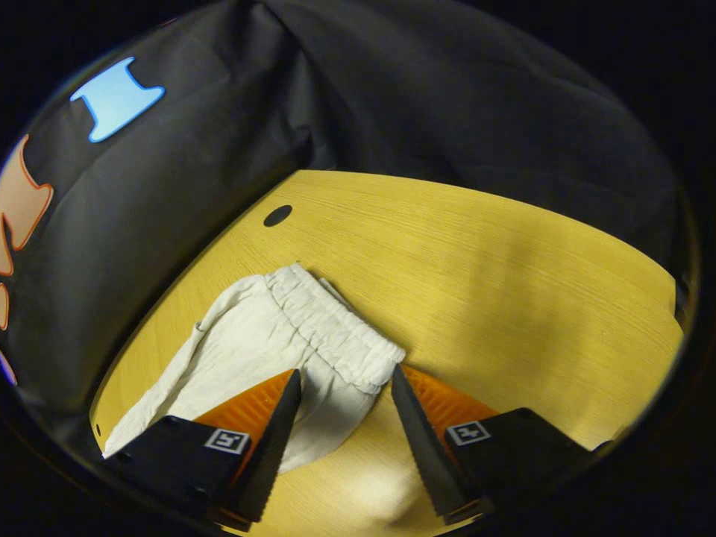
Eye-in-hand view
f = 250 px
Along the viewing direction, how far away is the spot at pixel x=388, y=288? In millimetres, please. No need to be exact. 195
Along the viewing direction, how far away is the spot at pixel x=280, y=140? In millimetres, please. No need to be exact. 437
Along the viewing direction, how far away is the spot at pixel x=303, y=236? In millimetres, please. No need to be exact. 294
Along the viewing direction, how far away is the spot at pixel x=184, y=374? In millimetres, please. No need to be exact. 168
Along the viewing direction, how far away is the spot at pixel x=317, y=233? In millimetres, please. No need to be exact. 288
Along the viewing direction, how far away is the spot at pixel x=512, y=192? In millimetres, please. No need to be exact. 407
